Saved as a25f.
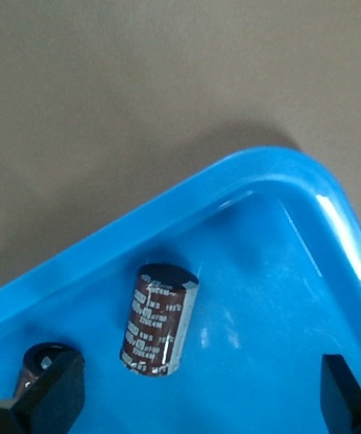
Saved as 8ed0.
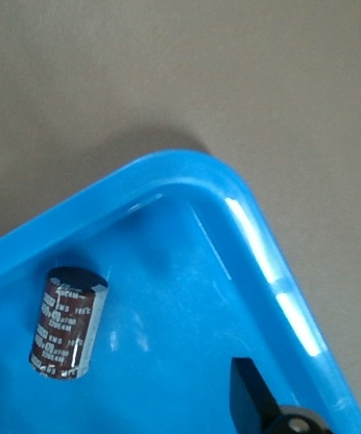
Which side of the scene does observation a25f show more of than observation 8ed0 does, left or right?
left
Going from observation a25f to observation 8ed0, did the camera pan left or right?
right
